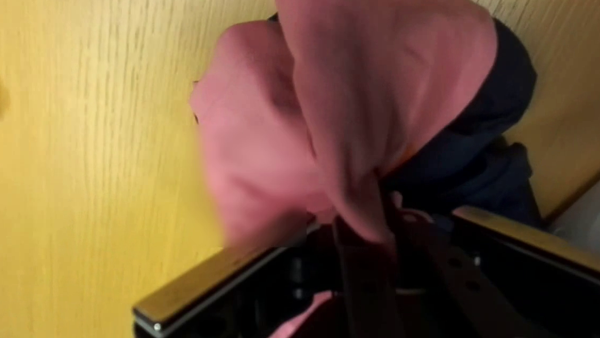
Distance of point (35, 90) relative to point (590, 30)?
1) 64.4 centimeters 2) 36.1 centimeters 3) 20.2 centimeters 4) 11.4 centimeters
2) 36.1 centimeters

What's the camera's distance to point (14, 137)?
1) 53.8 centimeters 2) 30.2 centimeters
2) 30.2 centimeters

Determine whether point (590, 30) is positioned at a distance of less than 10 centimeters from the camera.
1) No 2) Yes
1) No

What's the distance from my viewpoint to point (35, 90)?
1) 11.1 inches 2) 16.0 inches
1) 11.1 inches

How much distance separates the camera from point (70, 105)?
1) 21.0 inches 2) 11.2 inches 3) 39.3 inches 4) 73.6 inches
2) 11.2 inches

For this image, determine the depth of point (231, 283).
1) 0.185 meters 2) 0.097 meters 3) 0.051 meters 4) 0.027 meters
2) 0.097 meters

